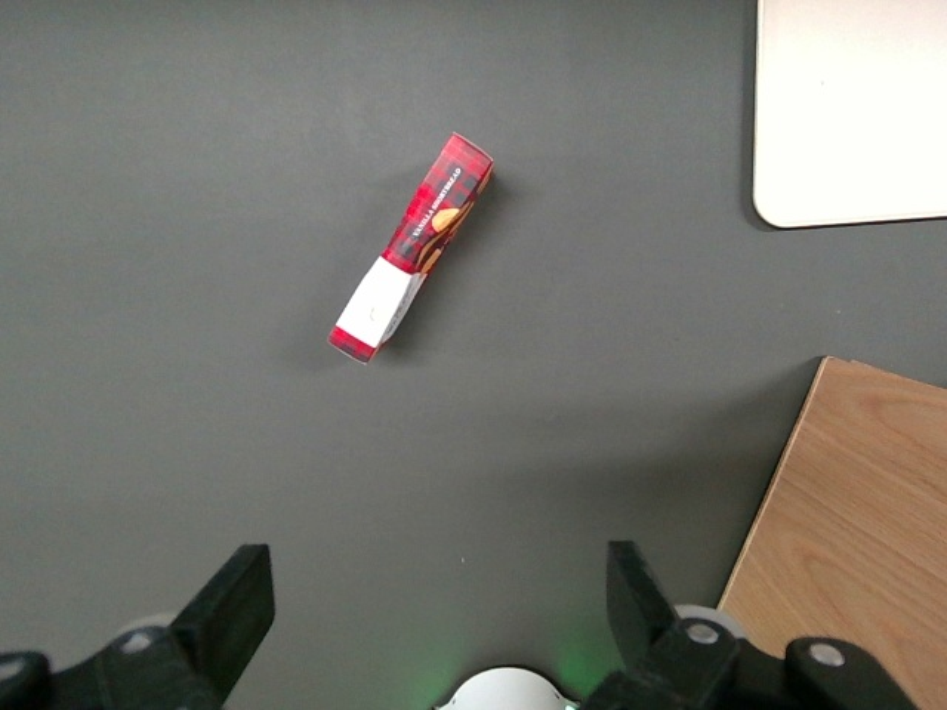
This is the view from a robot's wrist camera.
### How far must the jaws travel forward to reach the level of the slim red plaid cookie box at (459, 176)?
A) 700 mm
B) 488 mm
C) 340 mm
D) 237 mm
C) 340 mm

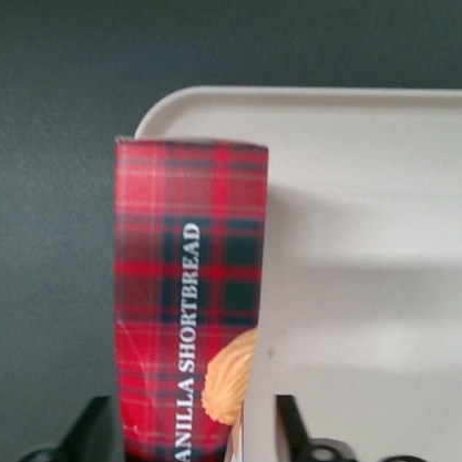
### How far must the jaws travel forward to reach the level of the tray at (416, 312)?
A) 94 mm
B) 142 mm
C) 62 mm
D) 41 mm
C) 62 mm

